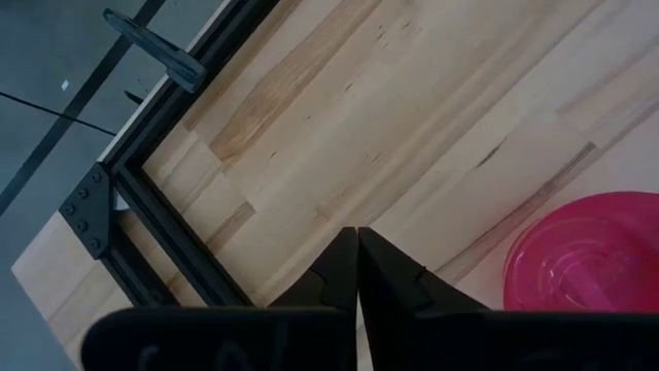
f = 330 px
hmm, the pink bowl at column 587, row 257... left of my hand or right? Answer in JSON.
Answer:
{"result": "right"}
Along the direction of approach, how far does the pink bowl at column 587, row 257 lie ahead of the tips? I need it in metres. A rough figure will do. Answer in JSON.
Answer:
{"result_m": 0.09}
